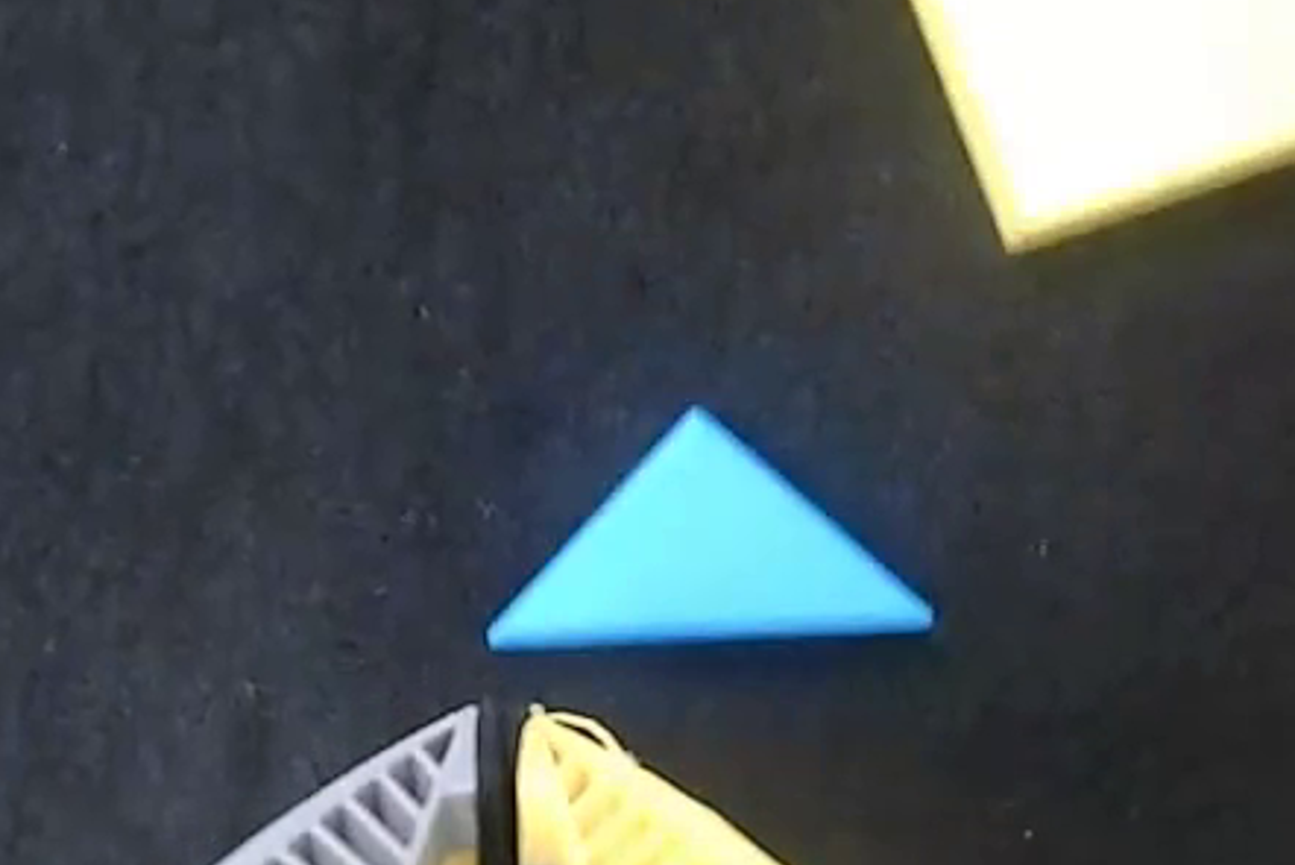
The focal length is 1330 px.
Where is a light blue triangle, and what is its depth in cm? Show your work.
Location: (710, 549)
Edge pixels: (700, 408), (711, 639)
Span in pixels = √((711 - 700)² + (639 - 408)²) = 231 px
True span ≈ 2.5 cm
Depth = focal length × true span / span in pixels = 1330 × 2.5 / 231 = 14.4 cm
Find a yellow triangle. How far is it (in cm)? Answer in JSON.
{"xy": [1179, 10], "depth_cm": 15.4}
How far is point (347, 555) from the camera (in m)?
0.16
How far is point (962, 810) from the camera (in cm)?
14.8
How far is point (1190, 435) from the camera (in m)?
0.15
